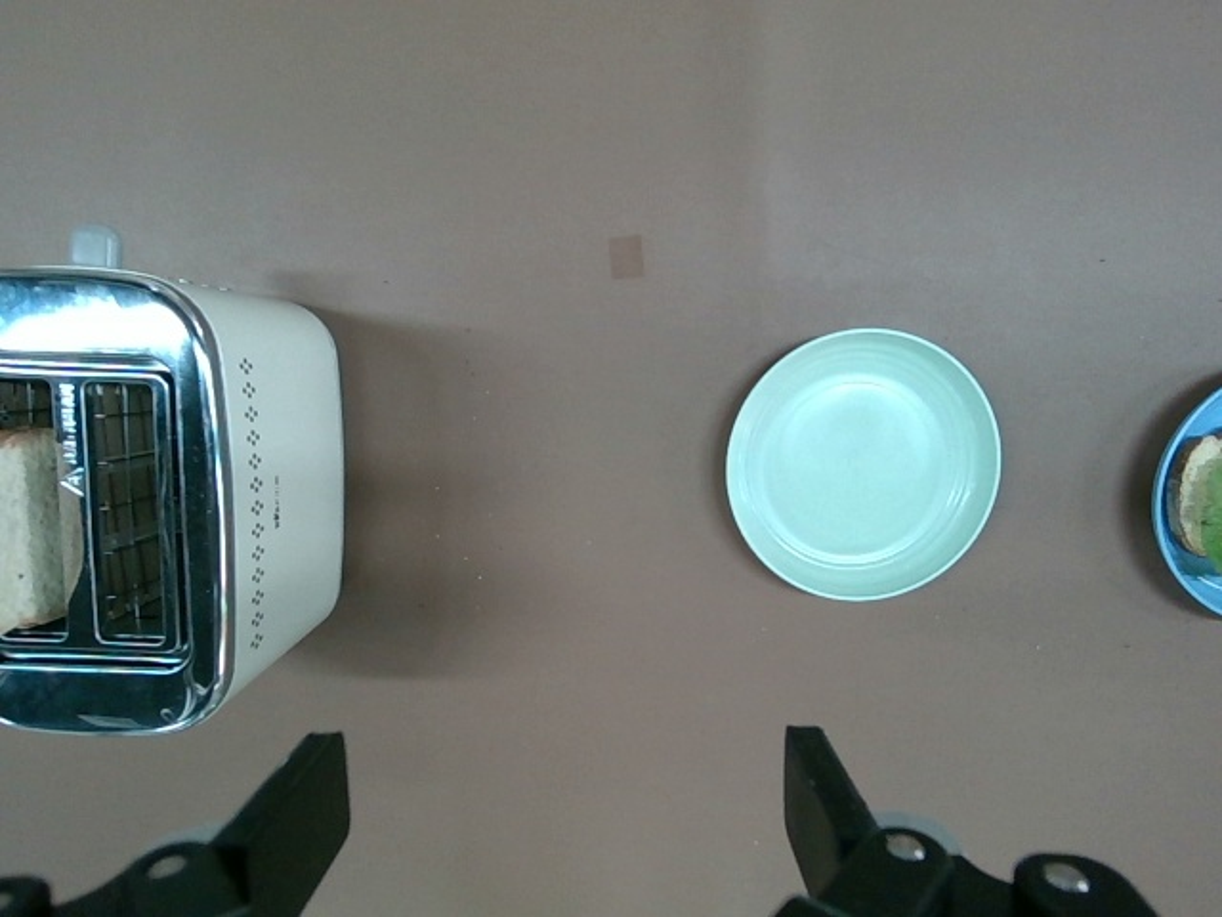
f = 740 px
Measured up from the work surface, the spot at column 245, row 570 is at 6.4 inches.
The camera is 21.8 inches above the work surface.
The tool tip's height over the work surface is 15.7 inches.
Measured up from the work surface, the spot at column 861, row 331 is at 0.8 inches.
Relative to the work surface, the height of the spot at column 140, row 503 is 6.2 inches.
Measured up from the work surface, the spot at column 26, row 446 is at 7.2 inches.
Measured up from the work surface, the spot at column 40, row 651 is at 7.3 inches.
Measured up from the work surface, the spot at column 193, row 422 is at 7.2 inches.
